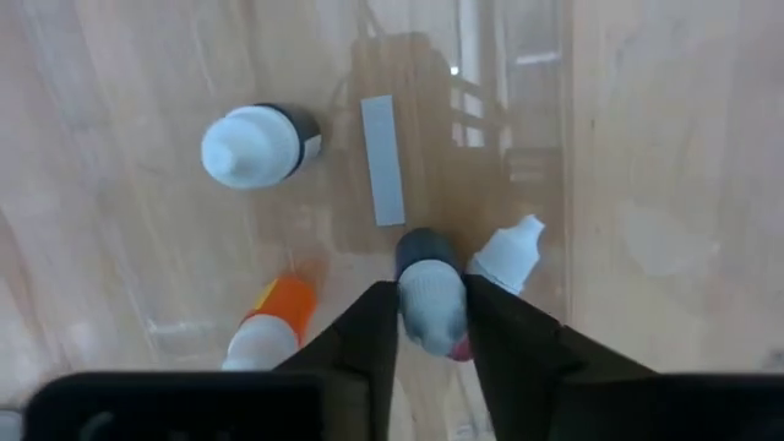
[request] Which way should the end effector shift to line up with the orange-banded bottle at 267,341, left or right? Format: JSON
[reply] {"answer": "left"}
